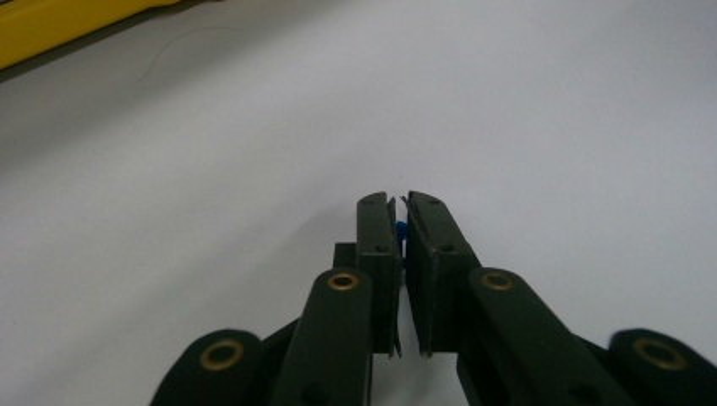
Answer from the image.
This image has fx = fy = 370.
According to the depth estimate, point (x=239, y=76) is 156 millimetres from the camera.
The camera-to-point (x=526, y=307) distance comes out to 63 millimetres.
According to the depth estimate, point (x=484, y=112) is 145 millimetres from the camera.
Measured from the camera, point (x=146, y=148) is 137 millimetres away.
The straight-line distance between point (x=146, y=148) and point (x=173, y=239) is 42 millimetres.
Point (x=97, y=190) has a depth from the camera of 127 millimetres.
